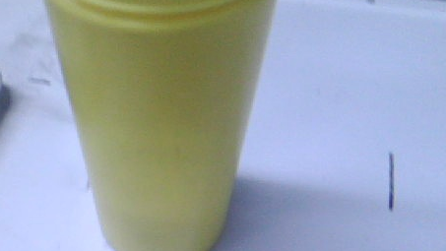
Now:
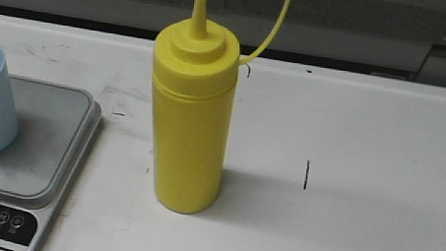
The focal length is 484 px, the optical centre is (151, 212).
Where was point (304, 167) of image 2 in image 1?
[385, 168]
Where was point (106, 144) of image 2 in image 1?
[15, 135]
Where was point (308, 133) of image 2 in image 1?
[380, 101]
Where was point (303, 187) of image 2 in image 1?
[388, 206]
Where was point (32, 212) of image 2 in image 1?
out of view
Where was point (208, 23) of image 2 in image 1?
out of view
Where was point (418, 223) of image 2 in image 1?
out of view
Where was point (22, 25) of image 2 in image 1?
out of view
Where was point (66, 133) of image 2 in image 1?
out of view
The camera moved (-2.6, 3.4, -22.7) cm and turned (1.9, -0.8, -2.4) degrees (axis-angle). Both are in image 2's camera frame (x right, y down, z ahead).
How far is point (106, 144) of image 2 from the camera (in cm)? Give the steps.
In image 1: (15, 135)
Lens distortion: small
With the camera's turn undone = (15, 135) rotated by (-1.9, 0.8, 2.4) degrees = (26, 146)
Shift in x = 26 − 106 = -80 px
Pixels from centre = 26 − 151 = -125 px
Depth = (focal length × move right − pixels from centre × move ahead) ÷ shift = (484 × (-2.6) − (-125) × (-22.7)) ÷ (-80) = (-1258.4 − 2837.5) ÷ (-80) = -4095.9 ÷ (-80) = 51.2 cm
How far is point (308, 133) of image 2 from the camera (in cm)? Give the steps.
In image 1: (380, 101)
Lens distortion: small
With the camera's turn undone = (380, 101) rotated by (-1.9, 0.8, 2.4) degrees = (391, 127)
Shift in x = 391 − 308 = 83 px
Pixels from centre = 391 − 151 = 240 px
Depth = (focal length × move right − pixels from centre × move ahead) ÷ shift = (484 × (-2.6) − 240 × (-22.7)) ÷ 83 = (-1258.4 − (-5448)) ÷ 83 = 4189.6 ÷ 83 = 50.5 cm
